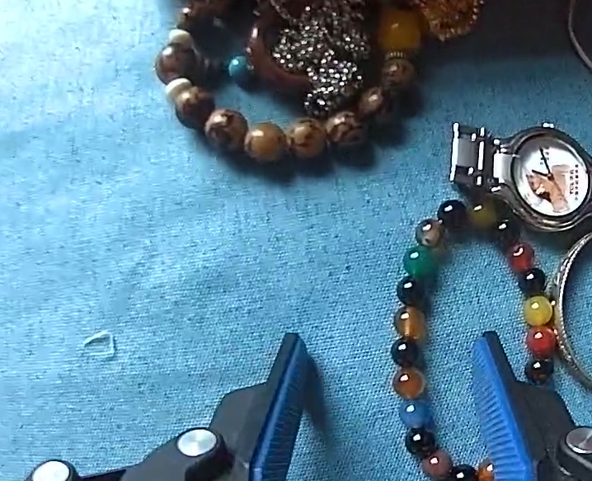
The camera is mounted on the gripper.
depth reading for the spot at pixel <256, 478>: 0.074 m
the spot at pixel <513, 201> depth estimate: 0.124 m
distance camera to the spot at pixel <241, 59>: 0.136 m
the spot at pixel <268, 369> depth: 0.125 m
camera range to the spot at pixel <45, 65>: 0.146 m
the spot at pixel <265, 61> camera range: 0.131 m
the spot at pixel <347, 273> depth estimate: 0.129 m
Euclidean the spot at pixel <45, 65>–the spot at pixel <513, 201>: 0.151 m
